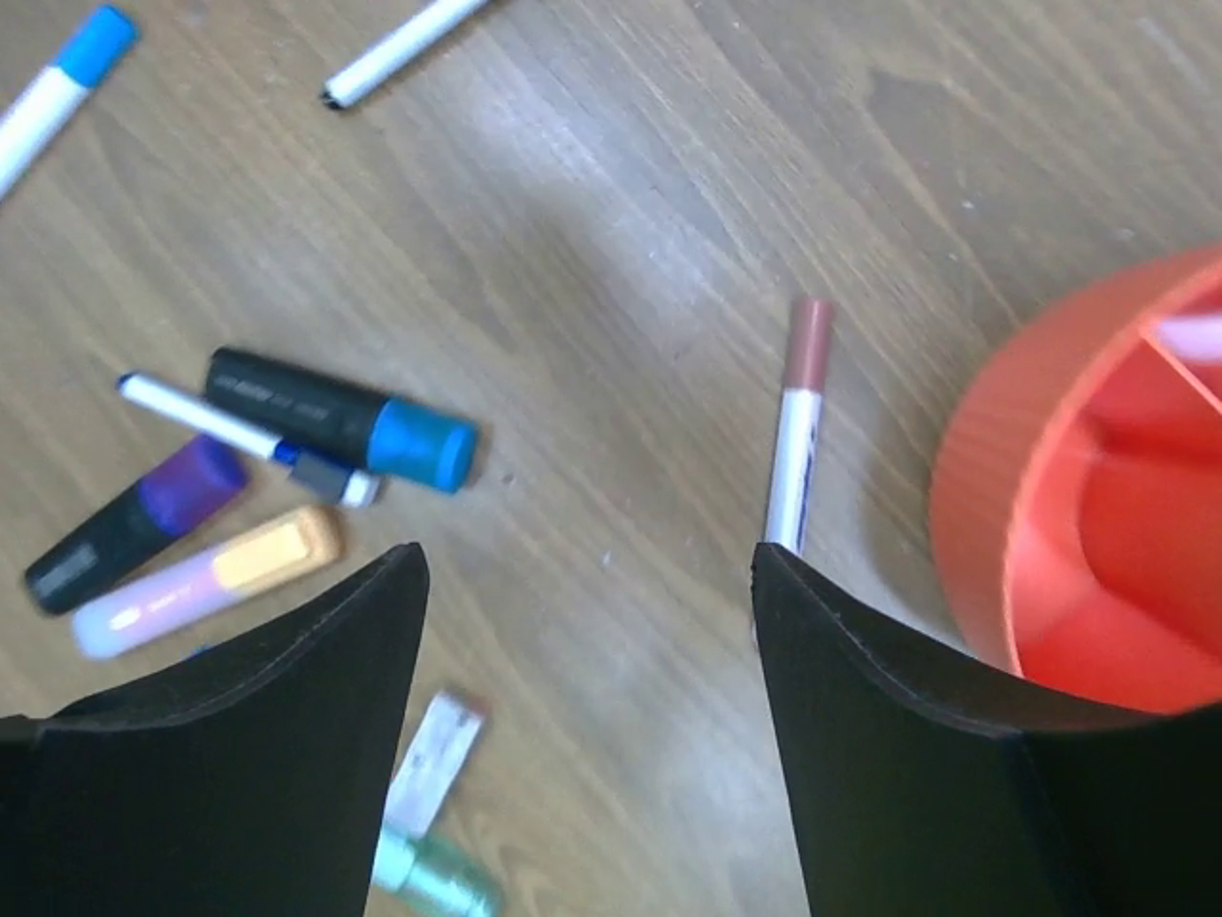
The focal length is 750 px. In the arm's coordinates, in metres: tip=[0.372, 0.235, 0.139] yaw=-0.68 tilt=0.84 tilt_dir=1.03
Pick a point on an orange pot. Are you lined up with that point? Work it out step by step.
Orange pot: at (1075, 501)
Going straight down, the gripper lands at: (650, 502)
Error right in the image: about 0.134 m
Error up in the image: about 0.003 m
Image right, in the arm's axes = (cos(yaw), sin(yaw)) = (cos(-0.68), sin(-0.68)) = (0.778, -0.629)
Image up, in the arm's axes = (-sin(yaw), cos(yaw)) = (0.629, 0.778)
Move = error right * image right + error up * image up = 0.134 * (0.778, -0.629) + 0.003 * (0.629, 0.778) = (0.106, -0.082) m
New position = tip + move = (0.372, 0.235) + (0.106, -0.082) = (0.478, 0.153) m
Distance to move = sqrt(0.106^2 + (-0.082)^2) = 0.134 m
Lined up (within 0.02 m)? 0.134 >= 0.02, so no
